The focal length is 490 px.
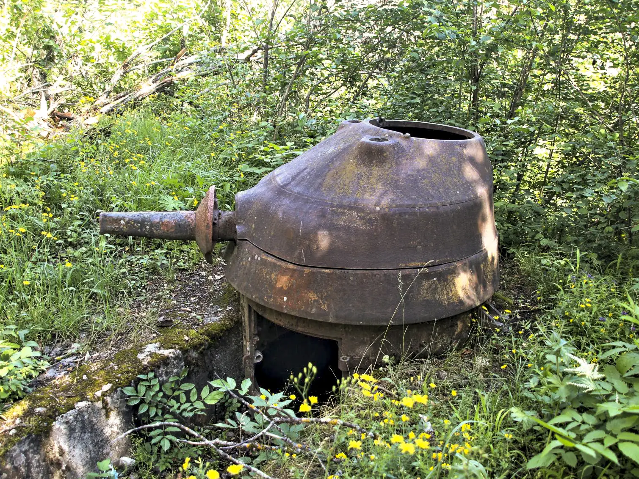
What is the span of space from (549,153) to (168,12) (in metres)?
5.61

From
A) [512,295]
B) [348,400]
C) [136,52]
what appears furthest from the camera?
[136,52]

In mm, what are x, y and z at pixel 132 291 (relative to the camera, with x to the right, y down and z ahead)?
(-1203, 334, 3198)

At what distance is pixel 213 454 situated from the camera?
2.57m

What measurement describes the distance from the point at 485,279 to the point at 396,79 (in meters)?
2.97

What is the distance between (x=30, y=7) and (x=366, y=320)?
664 cm

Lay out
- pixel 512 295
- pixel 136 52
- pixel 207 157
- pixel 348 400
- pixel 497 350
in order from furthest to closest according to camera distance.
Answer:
pixel 136 52 → pixel 207 157 → pixel 512 295 → pixel 497 350 → pixel 348 400

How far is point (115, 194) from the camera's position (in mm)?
3996

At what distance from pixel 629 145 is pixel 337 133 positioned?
7.89 feet

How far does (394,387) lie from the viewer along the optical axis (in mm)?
2420

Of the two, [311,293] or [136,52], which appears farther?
[136,52]

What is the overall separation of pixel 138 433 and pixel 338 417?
1029 mm

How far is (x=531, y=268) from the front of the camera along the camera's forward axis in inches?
139

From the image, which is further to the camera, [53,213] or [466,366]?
[53,213]

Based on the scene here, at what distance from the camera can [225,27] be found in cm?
655

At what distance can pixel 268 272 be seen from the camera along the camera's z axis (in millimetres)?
2542

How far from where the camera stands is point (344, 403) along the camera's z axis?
90.1 inches

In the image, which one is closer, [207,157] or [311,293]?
[311,293]

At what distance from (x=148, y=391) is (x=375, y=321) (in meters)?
1.18

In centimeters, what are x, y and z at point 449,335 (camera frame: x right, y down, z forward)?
(70, 52, 265)

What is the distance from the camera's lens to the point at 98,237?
348 centimetres

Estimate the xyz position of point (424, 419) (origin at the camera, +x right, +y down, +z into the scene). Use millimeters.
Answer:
(420, 715, 1958)

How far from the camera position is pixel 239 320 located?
309 centimetres
